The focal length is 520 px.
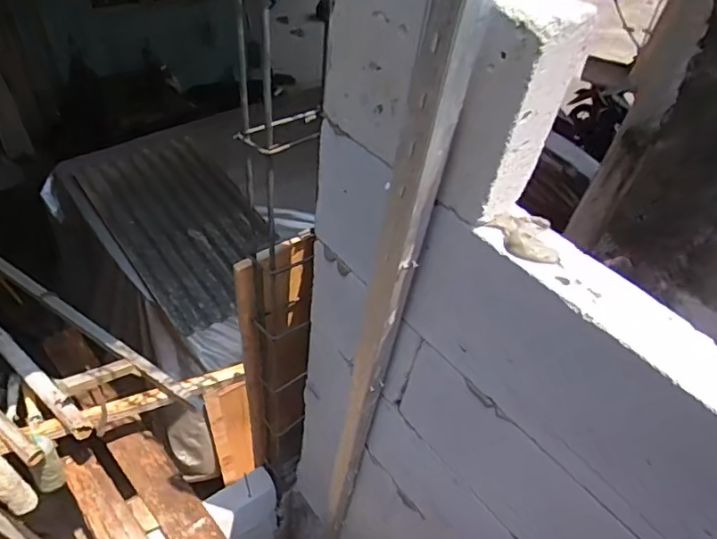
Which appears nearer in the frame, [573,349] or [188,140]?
[573,349]

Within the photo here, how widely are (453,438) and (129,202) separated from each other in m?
2.218

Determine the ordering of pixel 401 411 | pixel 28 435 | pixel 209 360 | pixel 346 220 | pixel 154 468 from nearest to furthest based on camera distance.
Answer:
pixel 346 220 < pixel 401 411 < pixel 28 435 < pixel 154 468 < pixel 209 360

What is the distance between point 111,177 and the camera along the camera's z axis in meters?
2.551

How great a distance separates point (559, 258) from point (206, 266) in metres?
1.877

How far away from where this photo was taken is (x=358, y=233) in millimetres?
713

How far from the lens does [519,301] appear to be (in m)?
0.547

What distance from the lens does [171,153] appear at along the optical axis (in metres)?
2.713

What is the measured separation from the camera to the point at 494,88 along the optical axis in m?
0.456

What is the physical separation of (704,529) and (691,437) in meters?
0.103

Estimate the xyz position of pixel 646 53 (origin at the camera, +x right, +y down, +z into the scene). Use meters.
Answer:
(0.982, -0.736, 1.886)

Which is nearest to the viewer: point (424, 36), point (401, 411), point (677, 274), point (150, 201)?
point (424, 36)

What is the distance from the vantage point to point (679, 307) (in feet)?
6.901

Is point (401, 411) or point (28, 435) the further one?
point (28, 435)

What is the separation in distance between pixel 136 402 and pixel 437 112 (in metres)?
1.191

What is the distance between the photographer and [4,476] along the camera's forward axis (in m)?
1.207

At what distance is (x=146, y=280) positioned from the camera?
2.122 m

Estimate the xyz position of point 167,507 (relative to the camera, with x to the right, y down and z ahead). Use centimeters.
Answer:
(-50.9, 63.2, 133.5)

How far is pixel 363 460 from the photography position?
102.6 centimetres

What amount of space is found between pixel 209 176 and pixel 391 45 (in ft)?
7.686

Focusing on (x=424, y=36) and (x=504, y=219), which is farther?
(x=504, y=219)

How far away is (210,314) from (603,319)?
181.1 cm

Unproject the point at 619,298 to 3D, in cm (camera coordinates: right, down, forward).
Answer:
(24.1, 2.8, 49.3)
